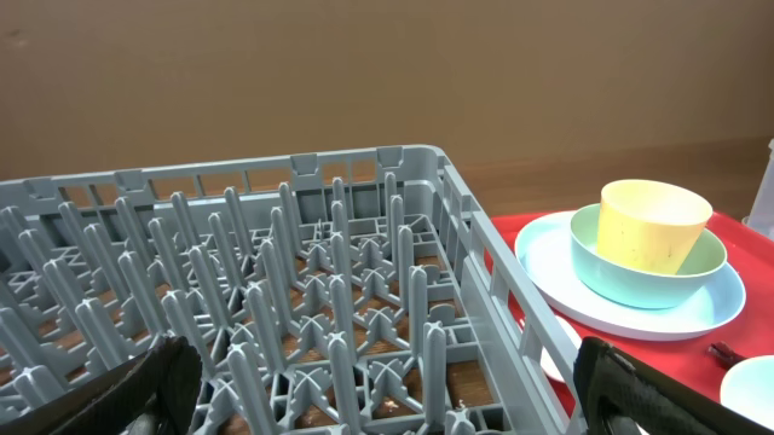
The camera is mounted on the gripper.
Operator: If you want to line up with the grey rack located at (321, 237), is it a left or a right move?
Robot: Measured against the claw, the grey rack located at (321, 237) lies left.
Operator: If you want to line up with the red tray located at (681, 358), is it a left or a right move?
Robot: Measured against the claw, the red tray located at (681, 358) lies right.
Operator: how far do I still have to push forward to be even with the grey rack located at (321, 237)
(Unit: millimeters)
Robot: Along where the gripper points, the separation between its tips and the grey rack located at (321, 237) is 313 mm.
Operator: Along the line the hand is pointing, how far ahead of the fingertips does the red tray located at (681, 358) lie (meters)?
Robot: To be level with the red tray located at (681, 358), the gripper must still advance 0.143 m.
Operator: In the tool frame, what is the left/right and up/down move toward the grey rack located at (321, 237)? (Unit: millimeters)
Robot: The in-plane displacement from the gripper axis to the grey rack located at (321, 237) amounts to 75 mm to the left and 139 mm down.
